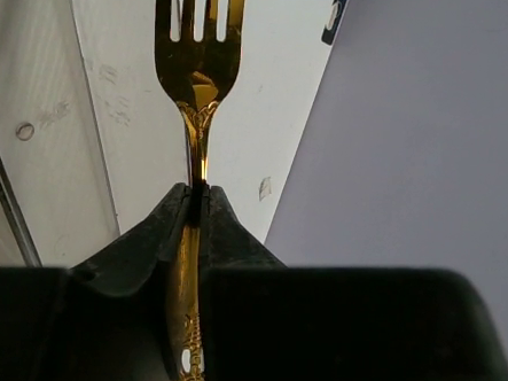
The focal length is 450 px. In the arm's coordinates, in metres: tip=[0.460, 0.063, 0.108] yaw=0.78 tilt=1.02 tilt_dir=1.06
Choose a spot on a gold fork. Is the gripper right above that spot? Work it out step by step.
Gold fork: pixel (207, 36)
Going straight down, the gripper lands at: (22, 112)
Offset right in the picture ≈ 0.011 m
Offset up in the picture ≈ 0.051 m
Picture right, in the arm's axes = (cos(yaw), sin(yaw)) = (cos(0.78), sin(0.78)) = (0.711, 0.703)
Picture up, in the arm's axes = (-sin(yaw), cos(yaw)) = (-0.703, 0.711)
Move = offset right * picture right + offset up * picture up = 0.011 * (0.711, 0.703) + 0.051 * (-0.703, 0.711) = (-0.028, 0.044) m
New position = tip + move = (0.460, 0.063) + (-0.028, 0.044) = (0.432, 0.107) m
Distance to move = sqrt((-0.028)^2 + 0.044^2) = 0.052 m
Lined up (within 0.02 m)? 0.052 >= 0.02, so no
